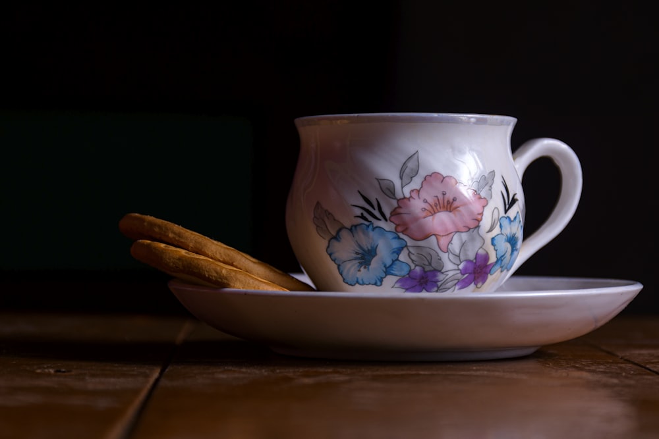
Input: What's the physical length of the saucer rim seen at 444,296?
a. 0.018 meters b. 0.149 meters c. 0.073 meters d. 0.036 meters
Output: b
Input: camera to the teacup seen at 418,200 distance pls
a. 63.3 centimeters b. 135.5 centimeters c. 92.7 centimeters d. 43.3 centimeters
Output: d
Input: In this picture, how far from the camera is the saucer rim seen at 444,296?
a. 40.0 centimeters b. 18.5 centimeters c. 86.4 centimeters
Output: a
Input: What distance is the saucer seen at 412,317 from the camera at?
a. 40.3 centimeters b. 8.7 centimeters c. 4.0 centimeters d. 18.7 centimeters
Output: a
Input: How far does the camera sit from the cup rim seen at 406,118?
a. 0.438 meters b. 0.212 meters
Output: a
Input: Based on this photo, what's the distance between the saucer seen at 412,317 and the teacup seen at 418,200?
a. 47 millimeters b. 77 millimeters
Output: a
